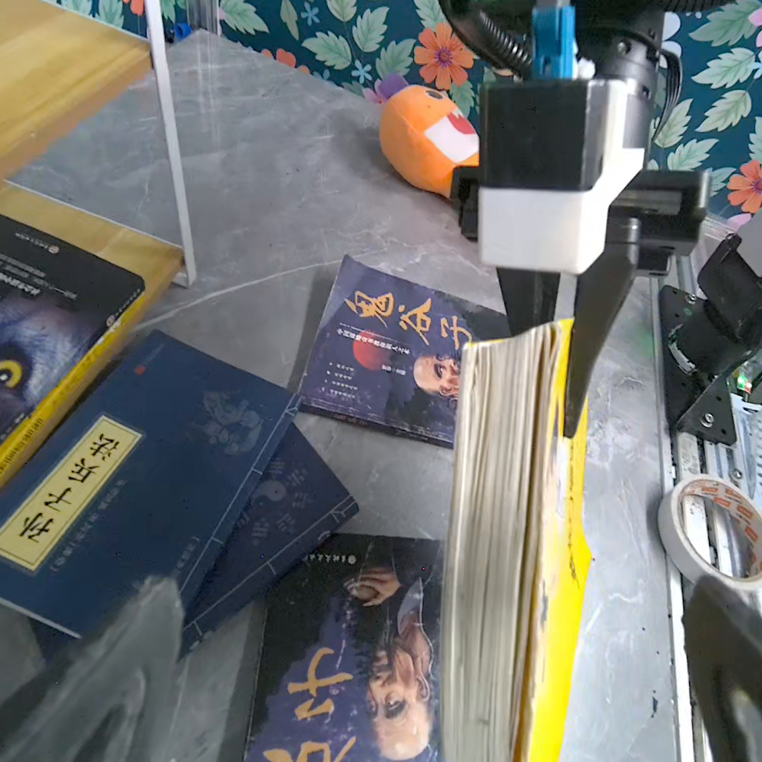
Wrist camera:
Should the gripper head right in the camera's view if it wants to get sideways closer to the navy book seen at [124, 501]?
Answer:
no
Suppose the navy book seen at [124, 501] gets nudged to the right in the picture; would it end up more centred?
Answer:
yes
